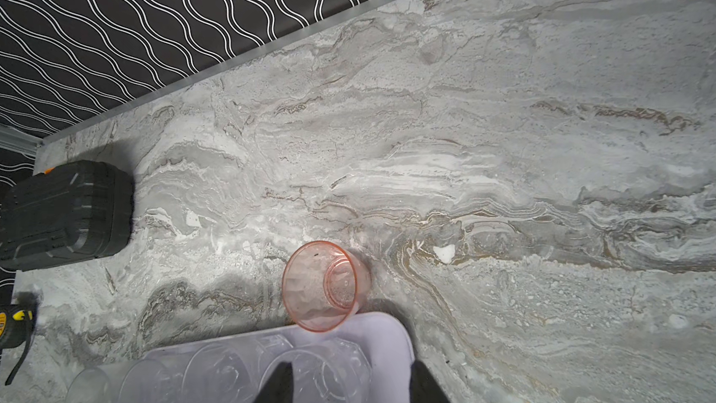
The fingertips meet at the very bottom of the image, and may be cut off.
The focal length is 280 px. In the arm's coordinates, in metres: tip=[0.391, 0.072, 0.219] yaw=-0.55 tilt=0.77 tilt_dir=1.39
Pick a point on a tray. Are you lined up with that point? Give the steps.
Tray: pixel (373, 330)
Spot straight below the gripper: (420, 323)
Error right in the picture: about -0.047 m
Error up in the picture: about -0.007 m
Picture right, in the arm's axes = (cos(yaw), sin(yaw)) = (cos(-0.55), sin(-0.55)) = (0.853, -0.523)
Picture up, in the arm's axes = (-sin(yaw), cos(yaw)) = (0.523, 0.853)
Move = error right * picture right + error up * picture up = -0.047 * (0.853, -0.523) + (-0.007) * (0.523, 0.853) = (-0.044, 0.019) m
New position = tip + move = (0.391, 0.072) + (-0.044, 0.019) = (0.347, 0.091) m
Distance to move = sqrt((-0.044)^2 + 0.019^2) = 0.048 m
Lined up (within 0.02 m)? 0.048 >= 0.02, so no
